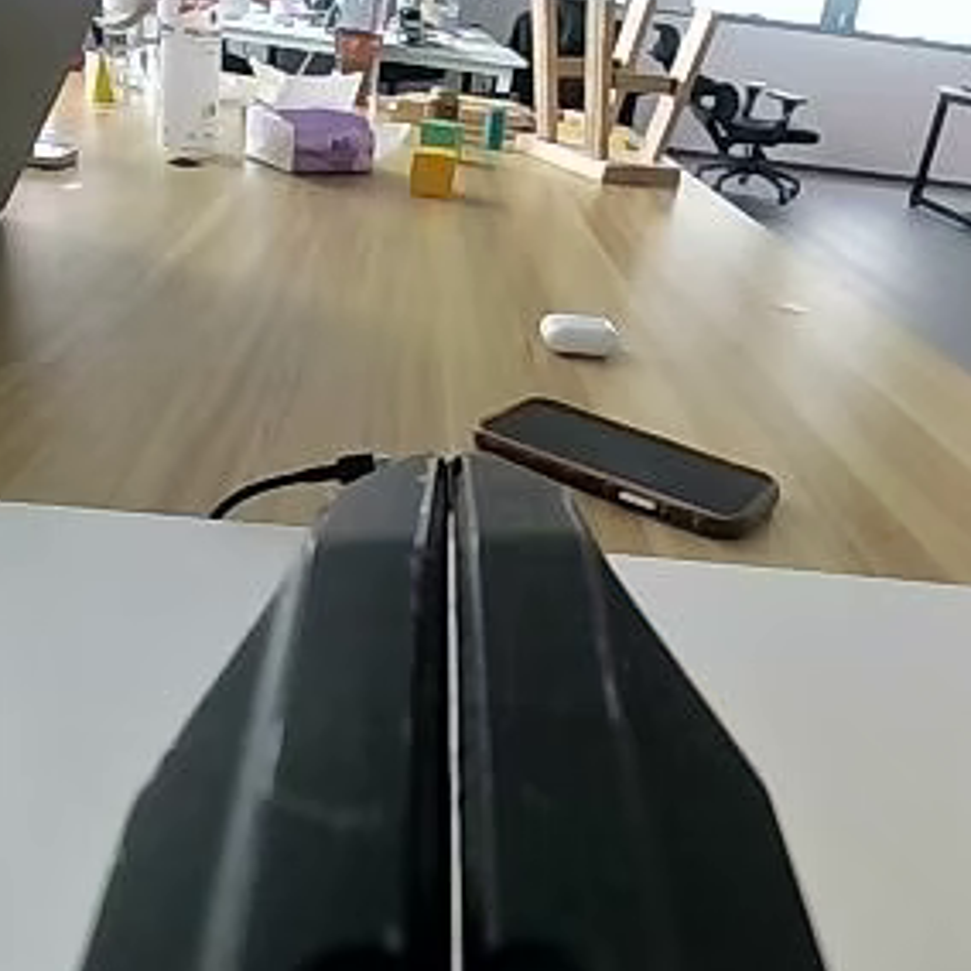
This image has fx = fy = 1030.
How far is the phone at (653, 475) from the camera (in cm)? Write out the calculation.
True size: about 15.8 cm
Edge pixels: (484, 417), (772, 517)
Size in the image = sqrt((772 - 484)^2 + (517 - 417)^2) = 305 px
Depth = focal length * true size / size in the image = 1030 * 15.8 / 305 = 53.4 cm
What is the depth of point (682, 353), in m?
0.77
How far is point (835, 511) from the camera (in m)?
0.53
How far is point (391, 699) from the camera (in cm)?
6.5
